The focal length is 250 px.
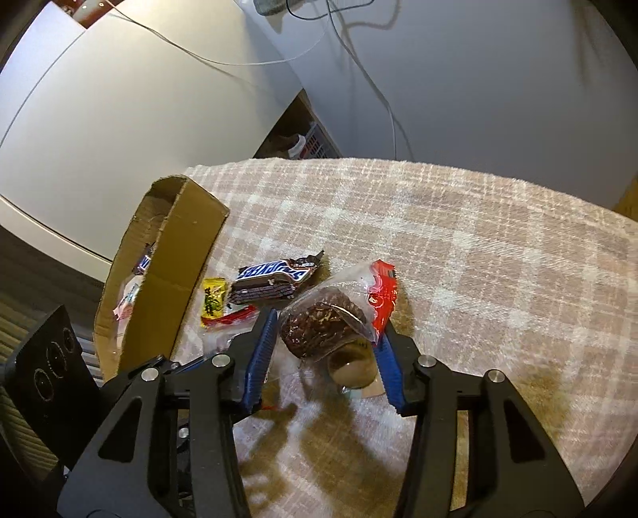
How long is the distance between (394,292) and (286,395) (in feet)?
0.348

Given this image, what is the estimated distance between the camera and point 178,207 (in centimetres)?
20.5

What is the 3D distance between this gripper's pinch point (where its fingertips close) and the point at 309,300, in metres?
0.024

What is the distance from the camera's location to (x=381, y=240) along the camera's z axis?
0.527ft

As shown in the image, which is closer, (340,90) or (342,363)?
(342,363)

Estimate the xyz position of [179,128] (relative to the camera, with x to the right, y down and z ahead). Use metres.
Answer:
(-0.276, -0.242, 0.379)

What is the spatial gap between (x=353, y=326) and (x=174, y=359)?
22.5 centimetres

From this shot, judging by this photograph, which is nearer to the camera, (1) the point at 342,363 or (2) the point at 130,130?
(1) the point at 342,363

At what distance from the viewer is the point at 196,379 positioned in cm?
6.3

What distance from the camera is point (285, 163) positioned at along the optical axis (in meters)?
0.246

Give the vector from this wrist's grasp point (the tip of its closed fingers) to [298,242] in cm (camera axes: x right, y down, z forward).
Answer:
(-1.9, -4.4, 6.4)

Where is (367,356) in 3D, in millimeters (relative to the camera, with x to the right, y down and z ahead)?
(25, 56, 122)

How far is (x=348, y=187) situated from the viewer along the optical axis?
0.626ft

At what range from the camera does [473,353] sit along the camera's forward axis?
10.6 cm

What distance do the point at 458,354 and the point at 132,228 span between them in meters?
0.416

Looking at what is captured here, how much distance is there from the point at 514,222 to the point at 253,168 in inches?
10.32

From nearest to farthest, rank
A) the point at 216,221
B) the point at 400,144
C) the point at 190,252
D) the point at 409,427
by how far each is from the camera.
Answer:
the point at 409,427, the point at 190,252, the point at 216,221, the point at 400,144

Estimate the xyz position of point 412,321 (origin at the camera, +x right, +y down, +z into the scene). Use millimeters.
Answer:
(53, 40, 131)

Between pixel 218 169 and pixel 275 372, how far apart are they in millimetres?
300

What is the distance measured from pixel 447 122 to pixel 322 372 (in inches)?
23.88

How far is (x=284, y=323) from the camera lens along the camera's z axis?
11.3 centimetres

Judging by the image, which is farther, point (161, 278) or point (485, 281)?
point (161, 278)

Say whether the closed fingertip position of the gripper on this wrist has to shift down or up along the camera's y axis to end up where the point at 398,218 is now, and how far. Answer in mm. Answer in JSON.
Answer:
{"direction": "up", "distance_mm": 59}

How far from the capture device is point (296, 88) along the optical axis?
0.576 m

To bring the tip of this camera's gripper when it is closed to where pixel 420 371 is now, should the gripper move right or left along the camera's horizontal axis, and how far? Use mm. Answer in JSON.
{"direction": "right", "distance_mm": 32}

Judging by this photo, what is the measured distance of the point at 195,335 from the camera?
21.1 centimetres

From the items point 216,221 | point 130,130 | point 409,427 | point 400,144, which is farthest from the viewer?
point 400,144
